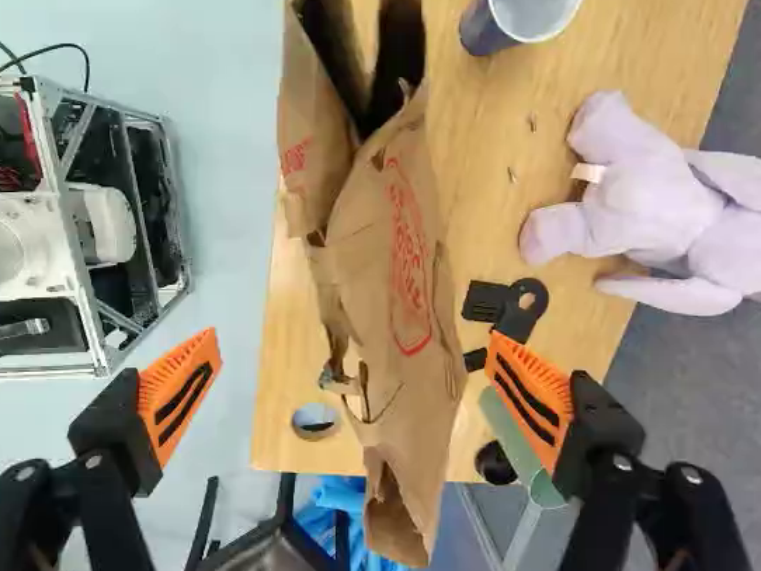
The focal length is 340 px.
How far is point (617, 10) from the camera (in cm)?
42.1
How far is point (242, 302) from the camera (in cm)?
121.6
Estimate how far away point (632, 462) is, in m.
0.108
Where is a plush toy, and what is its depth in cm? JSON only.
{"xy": [654, 209], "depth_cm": 37.2}
